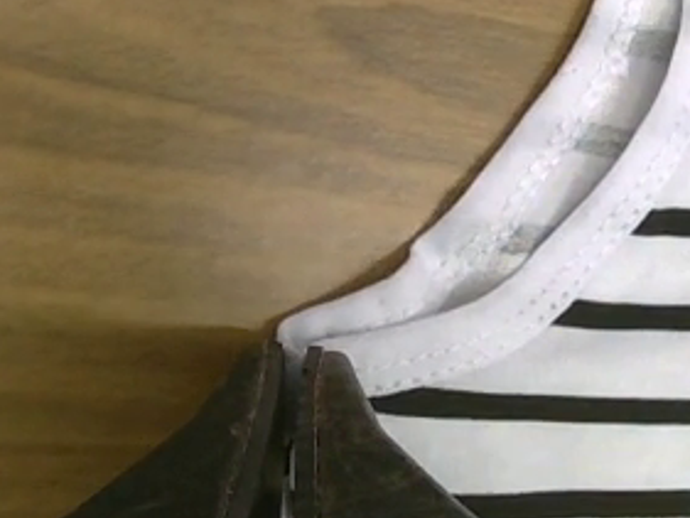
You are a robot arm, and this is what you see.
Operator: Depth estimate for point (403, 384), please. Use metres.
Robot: Maybe 0.157m.
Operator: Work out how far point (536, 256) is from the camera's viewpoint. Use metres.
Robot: Around 0.162m.
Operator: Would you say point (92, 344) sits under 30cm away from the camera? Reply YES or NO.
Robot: YES
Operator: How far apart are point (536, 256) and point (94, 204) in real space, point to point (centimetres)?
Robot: Close to 7.2cm.
